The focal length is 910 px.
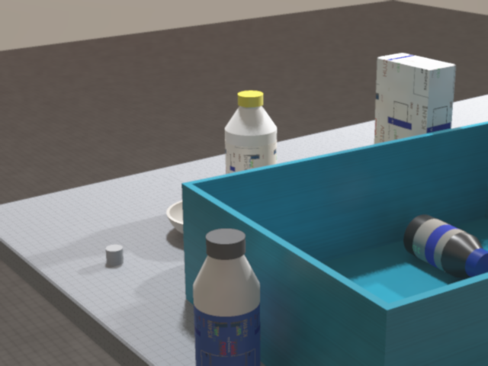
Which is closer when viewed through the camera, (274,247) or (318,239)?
(274,247)

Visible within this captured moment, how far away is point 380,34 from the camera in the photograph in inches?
223.67

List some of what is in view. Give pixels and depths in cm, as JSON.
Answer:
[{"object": "bottle", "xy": [445, 247], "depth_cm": 90.7}]

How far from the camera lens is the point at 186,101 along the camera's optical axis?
4.153 m

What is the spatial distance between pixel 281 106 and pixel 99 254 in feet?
10.206

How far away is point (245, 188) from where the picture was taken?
2.890ft

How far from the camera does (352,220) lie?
0.965 metres

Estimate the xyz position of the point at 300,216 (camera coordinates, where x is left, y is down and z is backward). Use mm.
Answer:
(-58, 35, -926)

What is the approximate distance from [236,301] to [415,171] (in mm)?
380

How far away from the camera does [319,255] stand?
0.954 m

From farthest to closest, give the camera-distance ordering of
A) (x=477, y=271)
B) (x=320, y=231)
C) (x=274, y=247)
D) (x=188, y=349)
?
(x=320, y=231), (x=477, y=271), (x=188, y=349), (x=274, y=247)

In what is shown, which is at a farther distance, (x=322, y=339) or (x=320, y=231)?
(x=320, y=231)

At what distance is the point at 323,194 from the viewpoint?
3.063 ft

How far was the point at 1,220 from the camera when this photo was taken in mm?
1089

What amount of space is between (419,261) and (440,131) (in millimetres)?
148

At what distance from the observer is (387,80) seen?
1041 mm

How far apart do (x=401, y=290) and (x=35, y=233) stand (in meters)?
0.427

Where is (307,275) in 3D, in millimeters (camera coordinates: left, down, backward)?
(-48, 70, -685)
